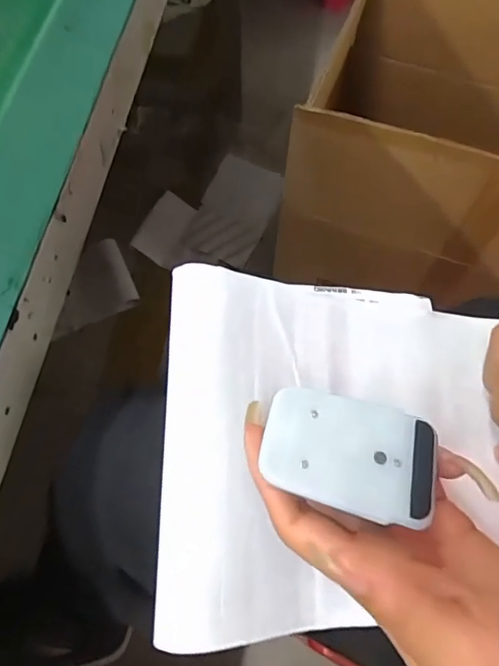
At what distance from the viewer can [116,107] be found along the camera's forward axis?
0.325 meters

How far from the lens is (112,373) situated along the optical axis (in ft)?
3.354

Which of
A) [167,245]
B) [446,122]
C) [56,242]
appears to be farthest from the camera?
[167,245]

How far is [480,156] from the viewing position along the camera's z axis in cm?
48.0

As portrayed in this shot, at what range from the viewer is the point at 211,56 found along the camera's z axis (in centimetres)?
121.1

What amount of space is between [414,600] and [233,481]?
0.295ft

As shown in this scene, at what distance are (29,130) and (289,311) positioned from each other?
20.4 cm

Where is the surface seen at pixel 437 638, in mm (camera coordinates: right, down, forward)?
(60, 96, 164)

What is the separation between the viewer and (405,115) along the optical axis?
2.828 ft

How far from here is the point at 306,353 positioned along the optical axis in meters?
0.270

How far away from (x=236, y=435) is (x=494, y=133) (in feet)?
2.777

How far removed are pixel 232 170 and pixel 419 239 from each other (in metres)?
0.656

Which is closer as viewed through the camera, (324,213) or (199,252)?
(324,213)

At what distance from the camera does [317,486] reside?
0.194m

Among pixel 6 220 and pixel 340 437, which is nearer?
pixel 340 437

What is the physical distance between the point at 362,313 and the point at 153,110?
118.0cm

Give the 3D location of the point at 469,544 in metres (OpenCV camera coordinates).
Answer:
(0.099, 0.095, 0.229)

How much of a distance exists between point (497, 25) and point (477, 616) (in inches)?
30.23

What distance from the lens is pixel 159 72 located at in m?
1.214

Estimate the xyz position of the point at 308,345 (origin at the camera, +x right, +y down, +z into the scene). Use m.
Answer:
(0.033, 0.006, 0.272)

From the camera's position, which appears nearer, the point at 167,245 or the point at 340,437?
the point at 340,437

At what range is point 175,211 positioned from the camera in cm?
110.2

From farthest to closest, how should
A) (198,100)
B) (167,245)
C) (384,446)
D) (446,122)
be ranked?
(198,100), (167,245), (446,122), (384,446)
